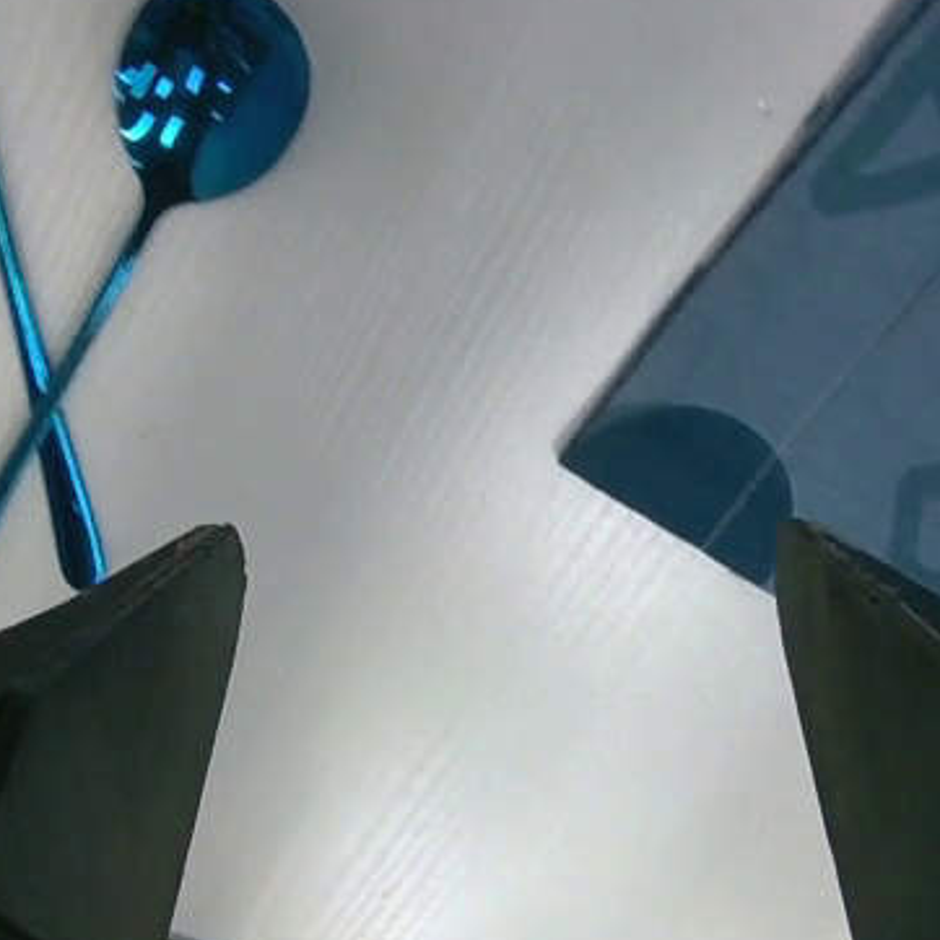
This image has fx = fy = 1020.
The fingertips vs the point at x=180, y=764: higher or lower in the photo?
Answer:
Higher
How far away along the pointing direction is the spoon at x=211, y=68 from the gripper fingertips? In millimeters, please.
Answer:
Approx. 100 millimeters
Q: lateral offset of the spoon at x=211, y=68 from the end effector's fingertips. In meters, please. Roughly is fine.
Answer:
0.06 meters to the left
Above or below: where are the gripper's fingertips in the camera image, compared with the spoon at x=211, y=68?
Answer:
Below
